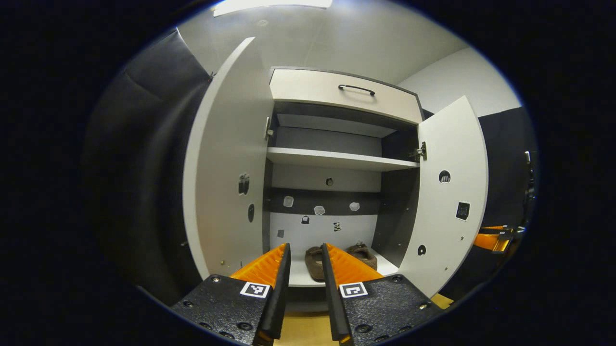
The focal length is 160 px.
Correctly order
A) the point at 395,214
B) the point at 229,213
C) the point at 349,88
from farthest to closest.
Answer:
the point at 395,214
the point at 349,88
the point at 229,213

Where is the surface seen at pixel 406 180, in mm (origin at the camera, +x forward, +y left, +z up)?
(468, -352, -20)

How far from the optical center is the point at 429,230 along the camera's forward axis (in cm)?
31.1

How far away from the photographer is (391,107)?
1.251ft

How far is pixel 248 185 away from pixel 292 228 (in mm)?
443

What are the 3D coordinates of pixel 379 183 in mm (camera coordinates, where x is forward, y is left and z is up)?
(653, -331, -42)

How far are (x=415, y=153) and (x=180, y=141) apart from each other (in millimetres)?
882

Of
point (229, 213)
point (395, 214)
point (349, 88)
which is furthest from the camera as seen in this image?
point (395, 214)

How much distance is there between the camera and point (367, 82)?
1.262ft

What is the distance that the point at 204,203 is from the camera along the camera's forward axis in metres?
0.110

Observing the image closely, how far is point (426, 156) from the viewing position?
36.1 cm

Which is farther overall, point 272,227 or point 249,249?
point 272,227

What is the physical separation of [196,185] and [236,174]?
0.085m

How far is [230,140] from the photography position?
15.5cm

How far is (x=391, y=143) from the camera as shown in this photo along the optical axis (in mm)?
576

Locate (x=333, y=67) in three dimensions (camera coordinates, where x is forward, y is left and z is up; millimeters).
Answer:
(1403, -306, 1484)

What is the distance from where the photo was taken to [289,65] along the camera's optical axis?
1387 millimetres

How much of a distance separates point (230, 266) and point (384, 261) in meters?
0.590

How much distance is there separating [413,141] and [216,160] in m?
0.553

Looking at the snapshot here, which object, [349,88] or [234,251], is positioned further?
[349,88]

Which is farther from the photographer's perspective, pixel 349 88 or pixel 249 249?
pixel 349 88

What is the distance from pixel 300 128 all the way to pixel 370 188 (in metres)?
0.430

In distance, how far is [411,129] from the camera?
1.415 feet
